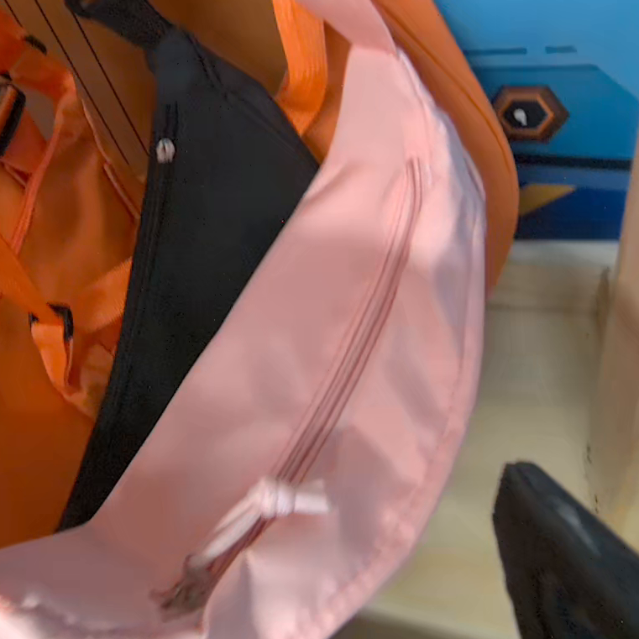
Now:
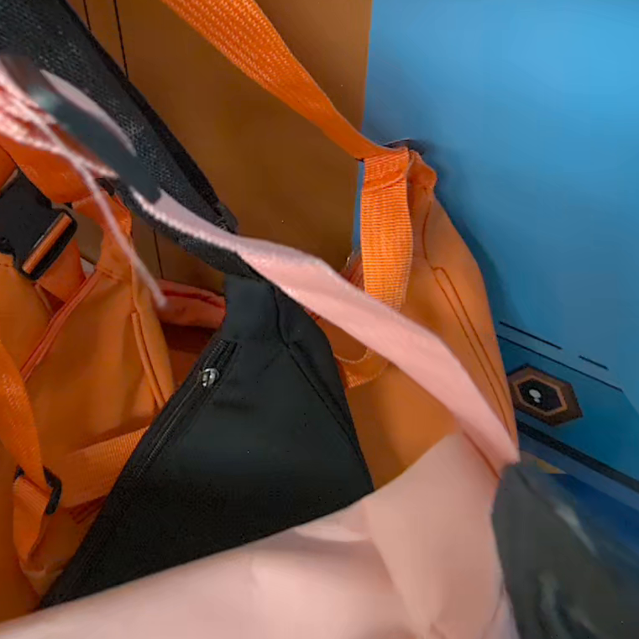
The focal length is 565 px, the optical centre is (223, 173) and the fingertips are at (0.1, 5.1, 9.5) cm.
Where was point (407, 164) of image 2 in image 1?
out of view
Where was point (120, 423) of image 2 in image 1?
[119, 259]
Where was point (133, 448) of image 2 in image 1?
[131, 263]
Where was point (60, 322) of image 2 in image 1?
[34, 189]
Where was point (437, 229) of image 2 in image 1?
out of view
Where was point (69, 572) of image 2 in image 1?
[110, 390]
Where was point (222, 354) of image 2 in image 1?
[168, 120]
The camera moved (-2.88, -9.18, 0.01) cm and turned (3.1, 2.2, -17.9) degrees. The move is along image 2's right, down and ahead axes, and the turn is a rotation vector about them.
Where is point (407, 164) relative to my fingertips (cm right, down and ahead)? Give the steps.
In image 1: out of view, so can't triangulate
Depth by eye ≈ 28.3 cm
Right of the camera = (x - centre x) · depth / focal length = (407 - 223) · 28.3 / 565 = 9.2 cm
Down from the camera = (y - centre y) · depth / focal length = (164 - 173) · 28.3 / 565 = -0.5 cm
Offset = (right, down, depth) - fingertips = (9.2, -0.5, 28.3) - (0.1, 5.1, 9.5) = (9.1, -5.6, 18.8) cm
Between the fingers? no
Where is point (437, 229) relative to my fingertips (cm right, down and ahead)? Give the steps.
In image 1: out of view, so can't triangulate
Depth by eye ≈ 31.1 cm
Right of the camera ≈ 11.8 cm
Down from the camera ≈ 2.9 cm
Offset = (right, down, depth) - fingertips = (11.8, 2.9, 31.1) - (0.1, 5.1, 9.5) = (11.7, -2.2, 21.6) cm
Between the fingers? no
